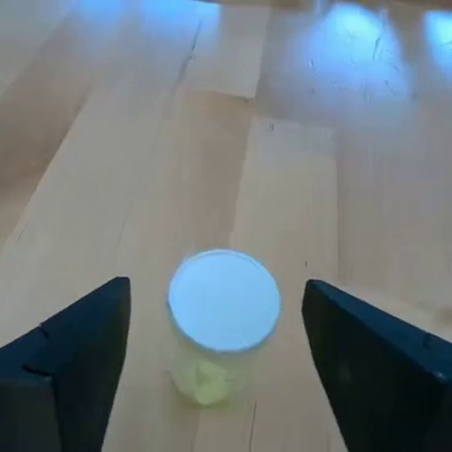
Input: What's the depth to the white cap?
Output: From the viewpoint of this photo, the white cap is 9 centimeters away.
